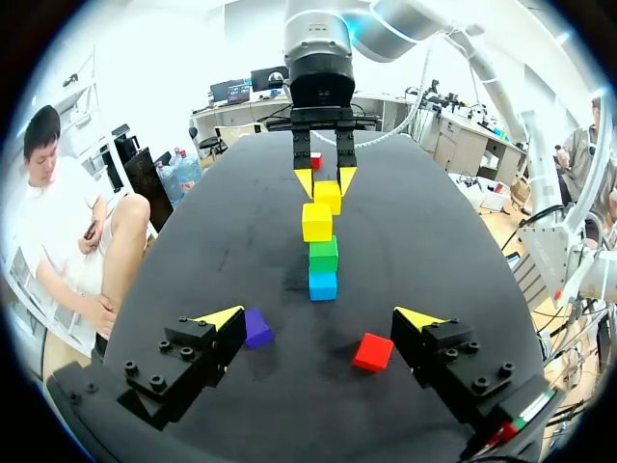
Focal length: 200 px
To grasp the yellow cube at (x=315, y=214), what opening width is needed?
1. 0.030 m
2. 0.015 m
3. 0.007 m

1

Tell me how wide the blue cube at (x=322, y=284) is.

0.029 m

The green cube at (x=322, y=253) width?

0.029 m

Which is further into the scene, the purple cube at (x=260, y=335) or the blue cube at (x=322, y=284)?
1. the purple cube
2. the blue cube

2

